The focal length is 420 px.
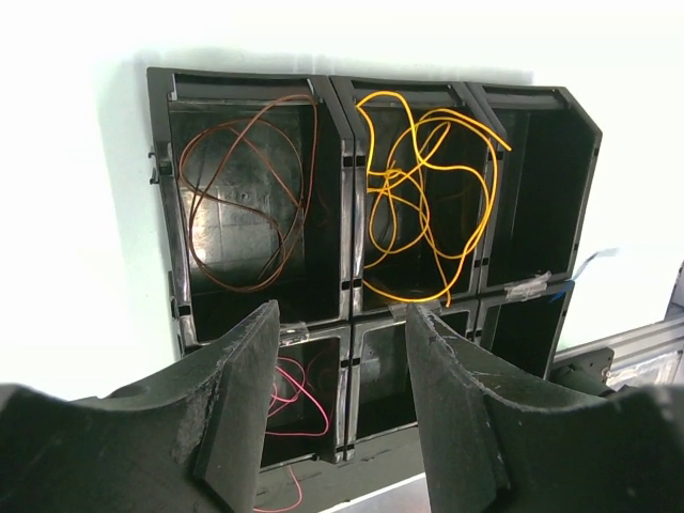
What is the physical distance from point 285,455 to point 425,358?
1.082 feet

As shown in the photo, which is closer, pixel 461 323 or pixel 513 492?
pixel 513 492

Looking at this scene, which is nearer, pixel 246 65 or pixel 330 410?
pixel 246 65

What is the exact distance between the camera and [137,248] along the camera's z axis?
31.5 centimetres

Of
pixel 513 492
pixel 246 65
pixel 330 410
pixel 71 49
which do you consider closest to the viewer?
pixel 513 492

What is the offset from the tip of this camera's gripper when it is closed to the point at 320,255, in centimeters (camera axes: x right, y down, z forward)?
(-1.9, -2.1, 18.4)

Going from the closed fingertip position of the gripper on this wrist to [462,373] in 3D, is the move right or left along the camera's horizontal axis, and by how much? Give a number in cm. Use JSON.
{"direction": "right", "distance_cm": 2.6}

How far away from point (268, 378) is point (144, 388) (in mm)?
61

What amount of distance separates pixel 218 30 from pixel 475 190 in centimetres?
22.7

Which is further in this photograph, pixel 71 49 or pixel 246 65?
pixel 246 65

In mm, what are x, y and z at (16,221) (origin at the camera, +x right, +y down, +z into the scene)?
(-222, -26, 279)

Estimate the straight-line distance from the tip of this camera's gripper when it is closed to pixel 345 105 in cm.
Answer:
18.6

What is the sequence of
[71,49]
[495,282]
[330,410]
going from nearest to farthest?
1. [71,49]
2. [330,410]
3. [495,282]

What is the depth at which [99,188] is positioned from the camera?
0.292m

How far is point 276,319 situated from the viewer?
150 mm

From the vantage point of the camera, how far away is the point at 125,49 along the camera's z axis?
0.273m

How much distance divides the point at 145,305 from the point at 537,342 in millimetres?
389

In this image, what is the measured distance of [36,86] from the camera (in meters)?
0.260

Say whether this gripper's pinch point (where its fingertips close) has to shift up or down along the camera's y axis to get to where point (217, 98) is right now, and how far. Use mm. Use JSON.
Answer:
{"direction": "up", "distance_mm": 120}

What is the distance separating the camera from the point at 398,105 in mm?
317

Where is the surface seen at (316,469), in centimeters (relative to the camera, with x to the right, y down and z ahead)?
(-3.2, 23.1, 45.6)

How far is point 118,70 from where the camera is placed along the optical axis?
275 millimetres

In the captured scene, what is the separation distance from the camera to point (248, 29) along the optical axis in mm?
298

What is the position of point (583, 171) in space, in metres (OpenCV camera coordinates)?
(0.217, -0.081, 0.379)

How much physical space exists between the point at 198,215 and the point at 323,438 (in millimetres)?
223

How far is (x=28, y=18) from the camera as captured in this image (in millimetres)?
249

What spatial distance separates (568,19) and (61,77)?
1.456ft
